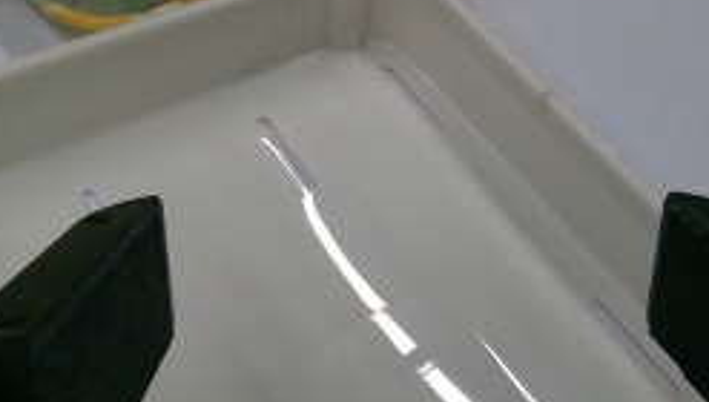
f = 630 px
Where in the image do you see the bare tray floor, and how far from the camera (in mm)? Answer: (397, 314), 193 mm
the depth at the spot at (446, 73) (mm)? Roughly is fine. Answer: 234 mm
